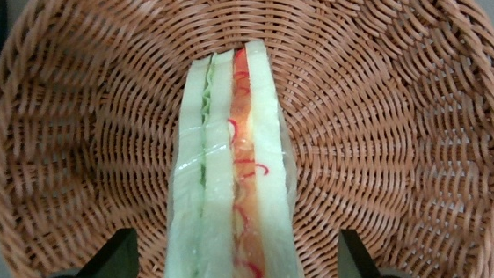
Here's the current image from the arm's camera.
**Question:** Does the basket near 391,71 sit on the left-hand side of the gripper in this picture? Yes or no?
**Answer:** no

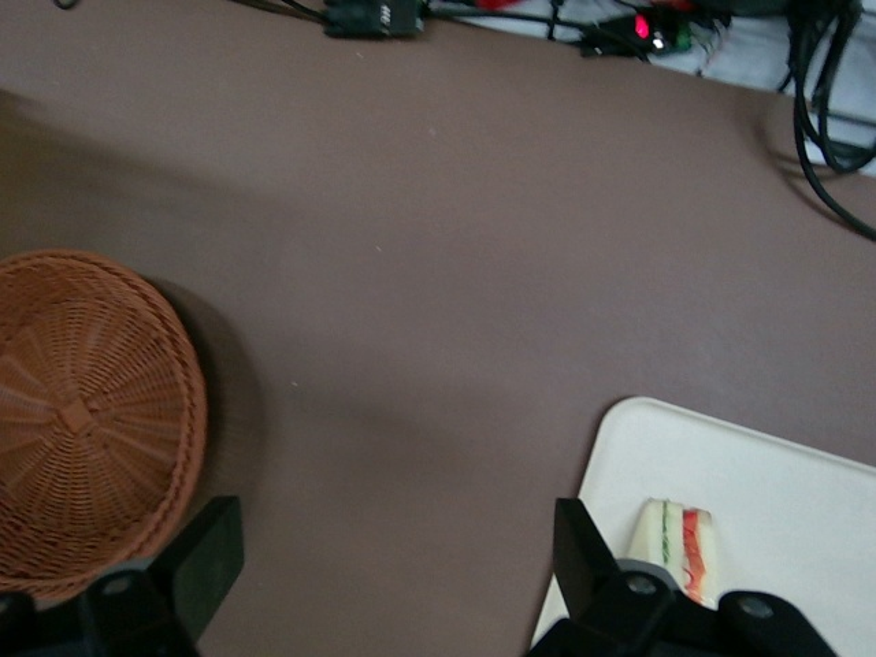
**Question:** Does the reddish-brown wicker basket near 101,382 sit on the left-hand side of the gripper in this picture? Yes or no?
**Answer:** yes

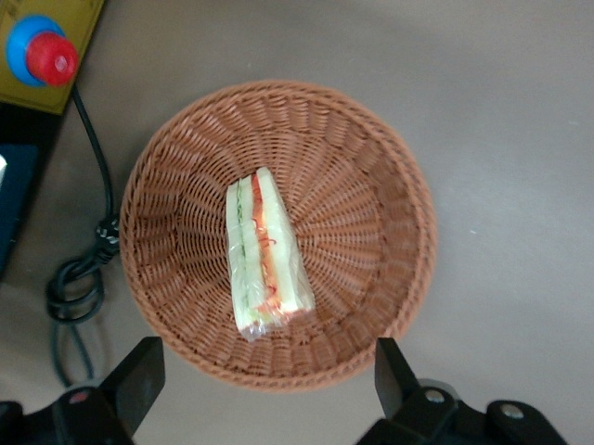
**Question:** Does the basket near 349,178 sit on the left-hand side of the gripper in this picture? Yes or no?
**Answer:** no

